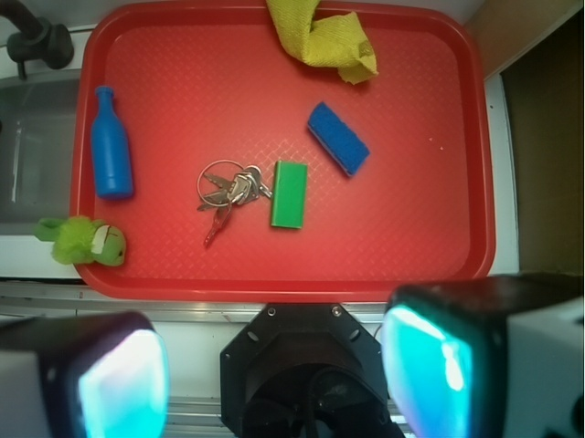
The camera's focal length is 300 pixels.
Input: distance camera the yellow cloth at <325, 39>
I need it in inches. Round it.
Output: The depth is 12 in.
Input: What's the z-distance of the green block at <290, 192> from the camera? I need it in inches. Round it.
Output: That's 12 in.
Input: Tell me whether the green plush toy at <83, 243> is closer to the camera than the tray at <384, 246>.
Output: yes
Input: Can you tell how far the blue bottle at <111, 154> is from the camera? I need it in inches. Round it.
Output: 11 in, roughly.
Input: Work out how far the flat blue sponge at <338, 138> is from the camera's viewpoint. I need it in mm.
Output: 297 mm, roughly.
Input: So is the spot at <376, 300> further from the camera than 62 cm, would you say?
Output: no
